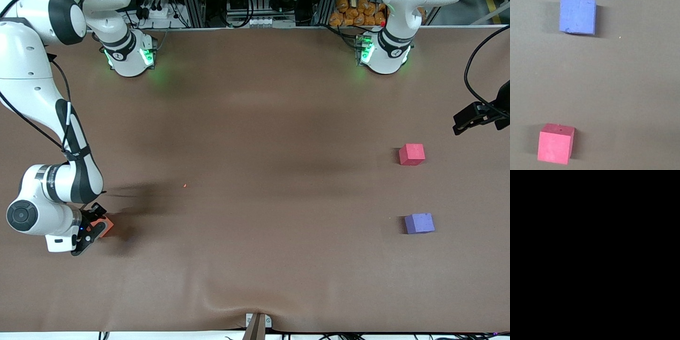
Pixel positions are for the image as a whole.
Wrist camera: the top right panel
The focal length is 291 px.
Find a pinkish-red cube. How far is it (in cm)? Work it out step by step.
Position in the image: (556, 144)
Opposite edges: (552, 163), (558, 124)
Apparent size = √((558 - 552)² + (163 - 124)²) = 39 px
Actual size ≈ 7.9 cm
Depth = focal length × actual size / apparent size = 291 × 7.9 / 39 = 58.9 cm
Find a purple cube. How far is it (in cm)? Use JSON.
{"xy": [577, 16], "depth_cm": 51.1}
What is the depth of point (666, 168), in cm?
61.9
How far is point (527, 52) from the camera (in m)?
0.58
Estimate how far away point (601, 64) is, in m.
0.58
